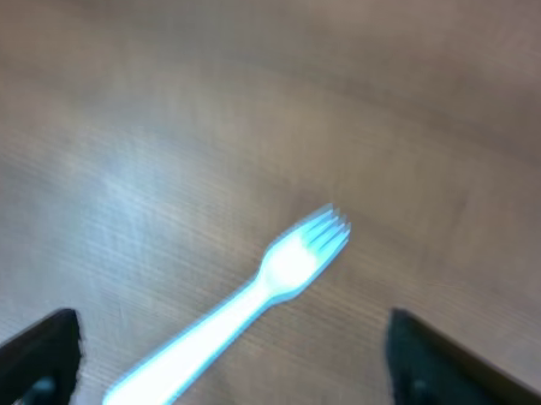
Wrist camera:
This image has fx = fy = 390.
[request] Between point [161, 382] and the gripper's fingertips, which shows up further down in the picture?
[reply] Point [161, 382].
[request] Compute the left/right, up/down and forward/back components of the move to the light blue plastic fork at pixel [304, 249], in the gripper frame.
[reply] 0.041 meters to the right, 0.058 meters down and 0.117 meters forward.
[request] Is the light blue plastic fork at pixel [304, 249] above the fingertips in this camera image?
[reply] Yes.
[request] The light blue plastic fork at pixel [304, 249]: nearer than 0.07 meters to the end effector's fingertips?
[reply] No.
